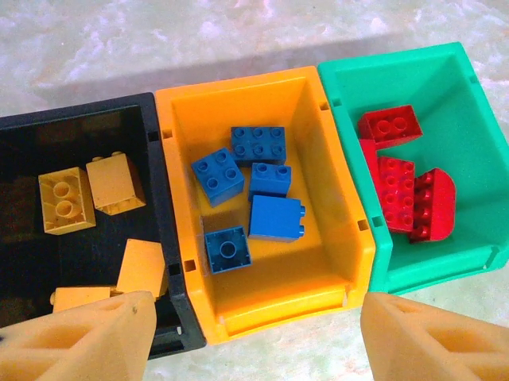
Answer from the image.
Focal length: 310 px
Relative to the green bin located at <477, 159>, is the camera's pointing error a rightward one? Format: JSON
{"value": "no"}
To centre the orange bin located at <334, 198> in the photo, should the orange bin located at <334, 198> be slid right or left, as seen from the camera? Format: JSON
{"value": "left"}
